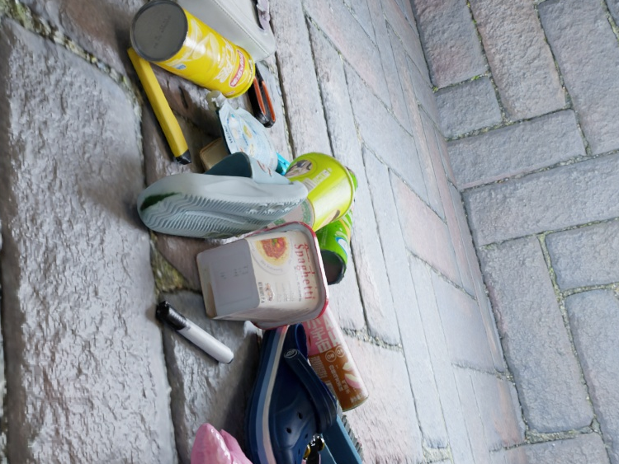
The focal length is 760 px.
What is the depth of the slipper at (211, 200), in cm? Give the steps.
Edge pixels: (153, 231), (299, 181)
Physical size across the view ≈ 16.9 cm
Size in pixels = √((299 − 153)² + (231 − 181)²) = 154 px
Depth = focal length × physical size ÷ size in pixels = 760 × 16.9 ÷ 154 = 83.4 cm
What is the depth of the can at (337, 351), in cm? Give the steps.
Edge pixels: (313, 318), (353, 409)
Physical size across the view ≈ 13.3 cm
Size in pixels = √((353 − 313)² + (409 − 318)²) = 99 px
Depth = focal length × physical size ÷ size in pixels = 760 × 13.3 ÷ 99 = 102.1 cm
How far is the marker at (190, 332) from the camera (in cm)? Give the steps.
Edge pixels: (156, 306), (231, 362)
Physical size across the view ≈ 9.6 cm
Size in pixels = √((231 − 156)² + (362 − 306)²) = 94 px
Depth = focal length × physical size ÷ size in pixels = 760 × 9.6 ÷ 94 = 77.6 cm
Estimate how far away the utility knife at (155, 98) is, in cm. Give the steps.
Edge pixels: (133, 48), (185, 164)
Physical size across the view ≈ 14.3 cm
Size in pixels = √((185 − 133)² + (164 − 48)²) = 127 px
Depth = focal length × physical size ÷ size in pixels = 760 × 14.3 ÷ 127 = 85.6 cm
